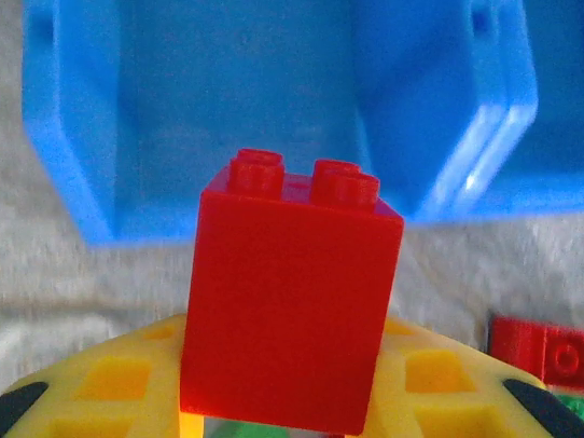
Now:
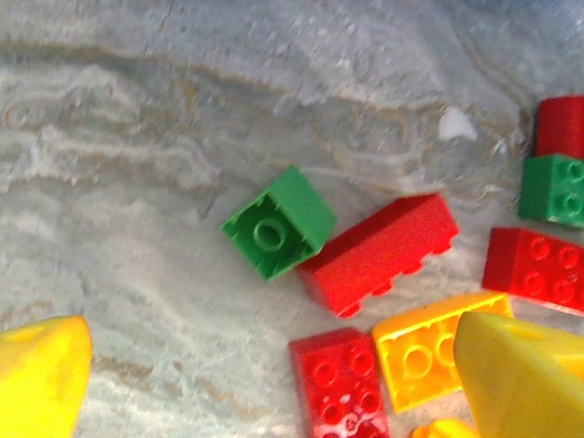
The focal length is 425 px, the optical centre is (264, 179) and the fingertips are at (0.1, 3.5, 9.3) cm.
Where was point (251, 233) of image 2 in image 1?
out of view
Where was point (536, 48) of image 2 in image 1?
[491, 257]
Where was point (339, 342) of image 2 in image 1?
out of view
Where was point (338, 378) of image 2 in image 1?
out of view
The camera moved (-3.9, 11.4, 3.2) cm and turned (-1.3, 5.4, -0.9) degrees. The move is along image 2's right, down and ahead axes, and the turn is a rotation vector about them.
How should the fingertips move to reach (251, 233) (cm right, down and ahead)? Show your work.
Match in image 1: out of view, so can't triangulate
Estimated depth ≈ 17.9 cm
Right of the camera = (x - centre x) × depth / focal length = (251 - 264) × 17.9 / 425 = -0.5 cm
Down from the camera = (y - centre y) × depth / focal length = (233 - 179) × 17.9 / 425 = 2.3 cm
Offset = (right, down, depth) - fingertips = (-0.5, 2.3, 17.9) - (0.1, 3.5, 9.3) = (-0.6, -1.2, 8.6) cm
Between the fingers? no
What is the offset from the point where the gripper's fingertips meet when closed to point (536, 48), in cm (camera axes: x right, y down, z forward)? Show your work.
Match in image 1: (491, 257)
Lens distortion: small
Corrected for the turn = (491, 257) rotated by (1.3, -5.4, 0.9) degrees = (440, 247)
Shift in y = 247 - 48 = 199 px
Pixels from centre = 247 - 179 = 68 px
Depth = (focal length × move down - pixels from centre × move ahead) / shift = (425 × 11.4 - 68 × 3.2) / 199 = (4845 - 217.6) / 199 = 4627.4 / 199 = 23.3 cm
Right of the camera ≈ 15.1 cm
Down from the camera ≈ -7.3 cm
Offset = (right, down, depth) - fingertips = (15.1, -7.3, 23.3) - (0.1, 3.5, 9.3) = (15.0, -10.8, 14.0) cm
Between the fingers? no
